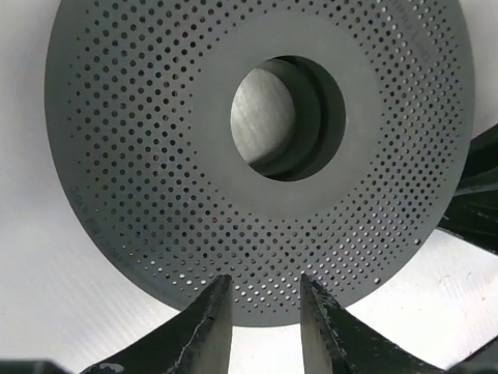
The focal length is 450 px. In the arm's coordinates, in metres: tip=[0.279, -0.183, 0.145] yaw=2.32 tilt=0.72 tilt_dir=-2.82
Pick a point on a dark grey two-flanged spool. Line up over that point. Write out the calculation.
Dark grey two-flanged spool: at (159, 44)
Where the gripper would land: (230, 244)
Gap right in the picture ≈ -0.026 m
Gap up in the picture ≈ 0.082 m
Picture right, in the arm's axes = (cos(yaw), sin(yaw)) = (cos(2.32), sin(2.32)) = (-0.681, 0.732)
Picture up, in the arm's axes = (-sin(yaw), cos(yaw)) = (-0.732, -0.681)
Move = gap right × picture right + gap up × picture up = -0.026 × (-0.681, 0.732) + 0.082 × (-0.732, -0.681) = (-0.042, -0.075) m
New position = tip + move = (0.279, -0.183) + (-0.042, -0.075) = (0.237, -0.258) m
Length of the move = √((-0.042)² + (-0.075)²) = 0.086 m
Already lined up (within 0.02 m)? 0.086 ≥ 0.02, so no
